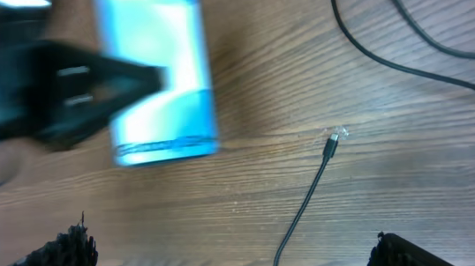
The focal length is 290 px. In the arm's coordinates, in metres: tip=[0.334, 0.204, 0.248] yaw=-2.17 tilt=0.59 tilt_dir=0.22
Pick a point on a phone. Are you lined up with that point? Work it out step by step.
Phone: pixel (163, 130)
Going straight down, the gripper lands at: (338, 166)
Offset right in the picture ~ -0.112 m
Offset up in the picture ~ 0.038 m
Picture right, in the arm's axes = (cos(yaw), sin(yaw)) = (cos(-2.17), sin(-2.17)) = (-0.564, -0.826)
Picture up, in the arm's axes = (-sin(yaw), cos(yaw)) = (0.826, -0.564)
Move = offset right * picture right + offset up * picture up = -0.112 * (-0.564, -0.826) + 0.038 * (0.826, -0.564) = (0.095, 0.071) m
New position = tip + move = (0.334, 0.204) + (0.095, 0.071) = (0.429, 0.275) m
Distance to move = sqrt(0.095**2 + 0.071**2) = 0.119 m
Lined up (within 0.02 m)? 0.119 >= 0.02, so no
